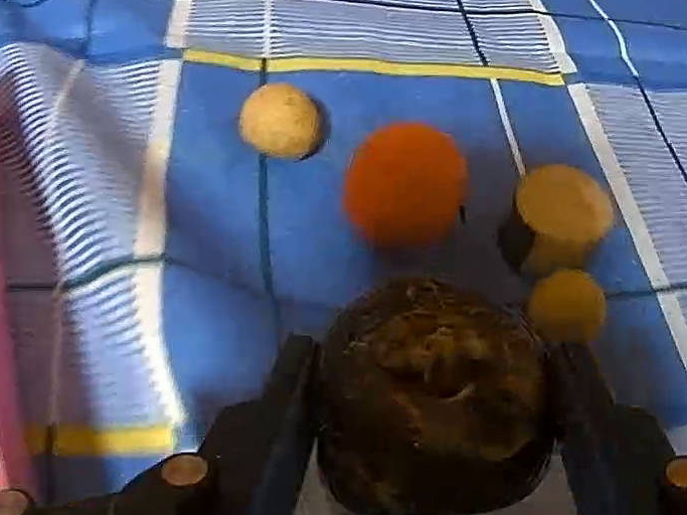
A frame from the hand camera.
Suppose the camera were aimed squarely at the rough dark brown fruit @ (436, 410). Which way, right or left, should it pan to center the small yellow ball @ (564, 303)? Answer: Right
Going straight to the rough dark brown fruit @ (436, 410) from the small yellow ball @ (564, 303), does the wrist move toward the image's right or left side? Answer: Left
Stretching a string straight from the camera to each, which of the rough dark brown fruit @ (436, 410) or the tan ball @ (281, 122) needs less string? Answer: The rough dark brown fruit
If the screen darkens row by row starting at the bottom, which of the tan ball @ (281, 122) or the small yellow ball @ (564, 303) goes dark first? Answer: The small yellow ball
